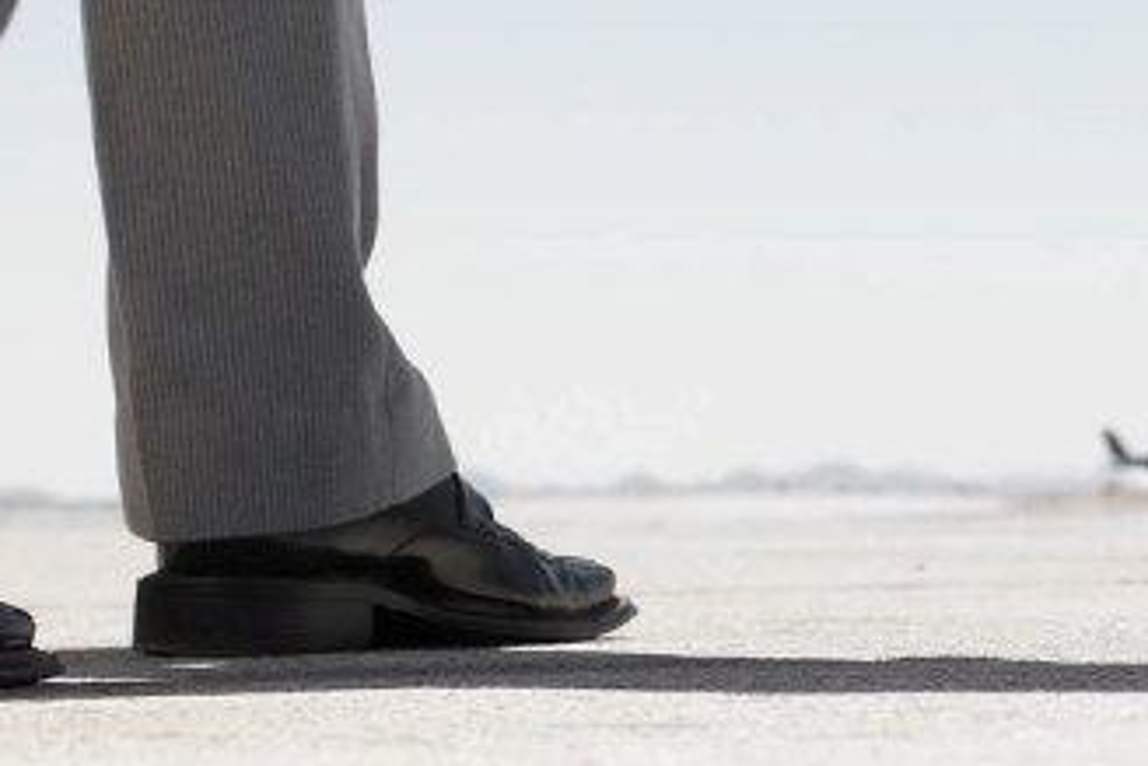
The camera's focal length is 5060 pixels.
Question: Is the black leather shoe seen at (376, 585) less than 1 m away from where the picture was taken?
Answer: no

Question: the depth at the spot at (432, 564)?
Answer: 3.02 m, roughly.

Question: How far does the camera sit from the spot at (292, 351)?
Answer: It's 3.00 m away.

Question: How far away does the spot at (292, 449) sit from the point where this was shot?
Answer: About 2.99 m.

